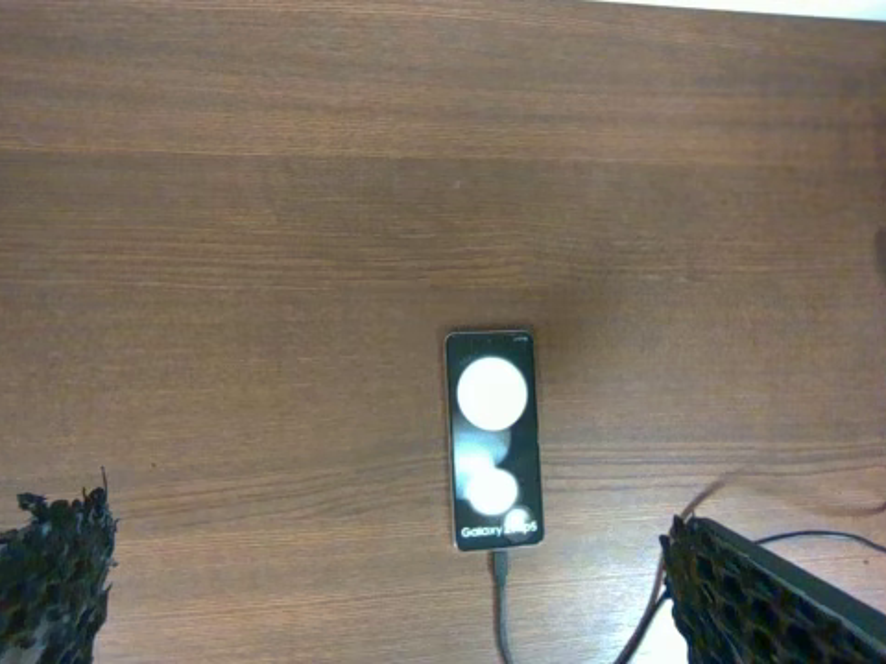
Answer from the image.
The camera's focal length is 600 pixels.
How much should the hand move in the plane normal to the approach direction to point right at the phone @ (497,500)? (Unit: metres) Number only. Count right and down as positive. 0.073, 0.242
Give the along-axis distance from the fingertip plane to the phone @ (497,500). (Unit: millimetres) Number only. 282
